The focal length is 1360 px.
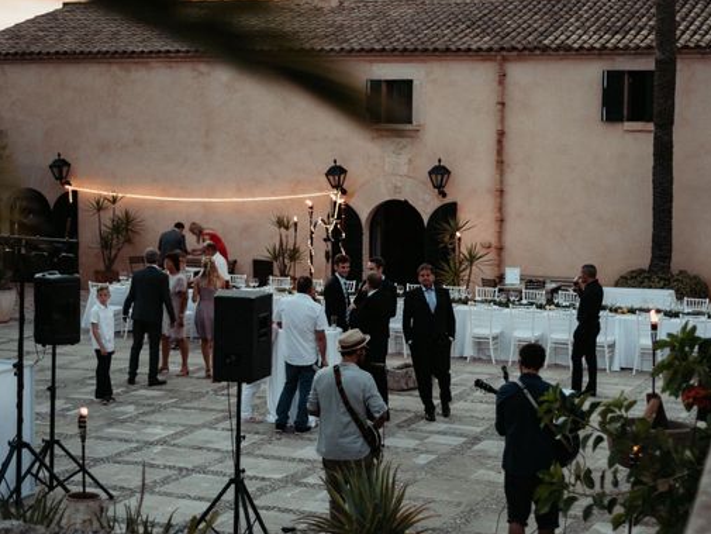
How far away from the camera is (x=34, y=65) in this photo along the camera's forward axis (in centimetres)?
2837

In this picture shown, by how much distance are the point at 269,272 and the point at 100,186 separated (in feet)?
16.7

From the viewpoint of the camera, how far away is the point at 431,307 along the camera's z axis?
1333cm

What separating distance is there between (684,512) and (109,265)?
21.8m

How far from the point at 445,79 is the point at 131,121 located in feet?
21.7

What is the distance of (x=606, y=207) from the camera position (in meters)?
24.6

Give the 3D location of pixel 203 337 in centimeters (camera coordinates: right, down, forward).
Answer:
(-181, 84, 1618)

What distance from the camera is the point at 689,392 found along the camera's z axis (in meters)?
7.48

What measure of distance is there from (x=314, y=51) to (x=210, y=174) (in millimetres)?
26274

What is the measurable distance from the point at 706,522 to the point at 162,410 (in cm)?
1098

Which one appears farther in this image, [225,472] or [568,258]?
[568,258]

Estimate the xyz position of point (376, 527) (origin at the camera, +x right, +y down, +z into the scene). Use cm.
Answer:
(13, 159, 831)

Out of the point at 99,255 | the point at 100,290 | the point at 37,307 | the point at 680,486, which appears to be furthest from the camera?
the point at 99,255

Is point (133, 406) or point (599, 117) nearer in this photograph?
point (133, 406)

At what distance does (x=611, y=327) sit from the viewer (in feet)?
59.0

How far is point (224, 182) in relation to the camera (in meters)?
27.1

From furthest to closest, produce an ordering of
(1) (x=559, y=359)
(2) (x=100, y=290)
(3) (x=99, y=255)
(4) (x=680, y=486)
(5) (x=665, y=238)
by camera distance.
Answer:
(3) (x=99, y=255) → (5) (x=665, y=238) → (1) (x=559, y=359) → (2) (x=100, y=290) → (4) (x=680, y=486)

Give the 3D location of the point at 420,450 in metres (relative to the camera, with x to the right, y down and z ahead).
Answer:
(0.61, 1.72, 12.81)

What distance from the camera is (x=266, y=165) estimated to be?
2670 cm

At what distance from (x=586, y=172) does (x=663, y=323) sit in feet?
25.9

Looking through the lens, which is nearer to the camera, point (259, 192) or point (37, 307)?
point (37, 307)

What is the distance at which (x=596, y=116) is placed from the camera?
24.7 m

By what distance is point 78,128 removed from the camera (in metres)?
28.1
